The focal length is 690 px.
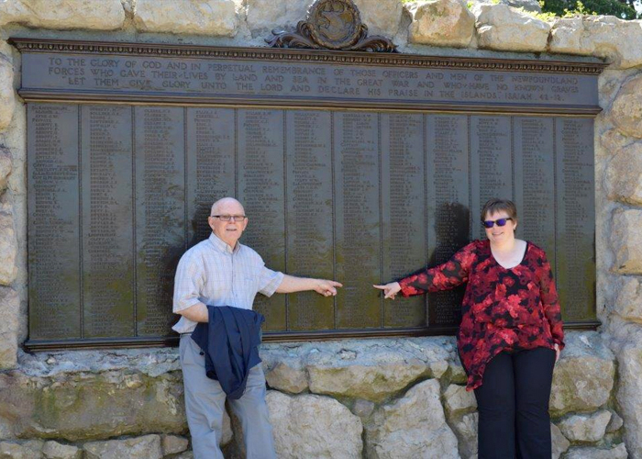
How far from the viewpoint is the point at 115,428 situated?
186 inches

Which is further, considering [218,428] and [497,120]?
[497,120]

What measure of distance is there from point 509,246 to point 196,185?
2.27 metres

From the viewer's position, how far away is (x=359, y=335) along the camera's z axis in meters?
5.21

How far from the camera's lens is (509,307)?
470cm

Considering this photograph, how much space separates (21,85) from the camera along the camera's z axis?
477 cm

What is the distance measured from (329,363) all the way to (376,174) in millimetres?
1459

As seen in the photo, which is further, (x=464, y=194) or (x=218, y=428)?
(x=464, y=194)

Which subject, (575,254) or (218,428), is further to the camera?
(575,254)

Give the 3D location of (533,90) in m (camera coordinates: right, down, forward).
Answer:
(1.71, -1.12, 5.57)

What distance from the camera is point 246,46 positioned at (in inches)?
201

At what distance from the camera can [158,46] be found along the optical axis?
4938mm

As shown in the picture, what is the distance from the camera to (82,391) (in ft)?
15.4

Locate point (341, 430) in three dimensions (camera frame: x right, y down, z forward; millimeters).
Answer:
(149, 1448, 4996)

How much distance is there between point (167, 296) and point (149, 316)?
18 cm

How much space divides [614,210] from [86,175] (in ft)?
13.4

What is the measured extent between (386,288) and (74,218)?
2.29m

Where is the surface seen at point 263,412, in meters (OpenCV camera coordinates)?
(-0.37, 1.18, 4.48)

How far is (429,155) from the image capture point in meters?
5.38

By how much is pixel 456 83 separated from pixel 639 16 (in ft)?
36.8

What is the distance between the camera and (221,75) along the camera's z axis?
200 inches
